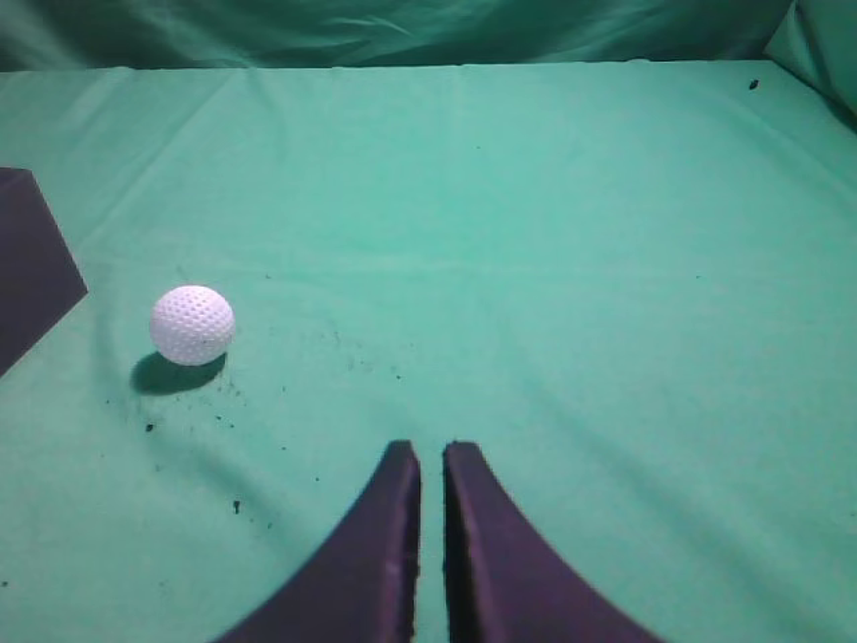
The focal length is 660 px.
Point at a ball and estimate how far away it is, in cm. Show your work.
Position in the image: (192, 324)
Opposite edges: (192, 286), (192, 365)
Apparent size = 365 - 286 = 79 px
Real size ≈ 3.9 cm
Depth = focal length * real size / apparent size = 660 * 3.9 / 79 = 32.6 cm
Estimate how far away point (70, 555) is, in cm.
25.5
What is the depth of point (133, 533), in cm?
26.1
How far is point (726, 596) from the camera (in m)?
0.229
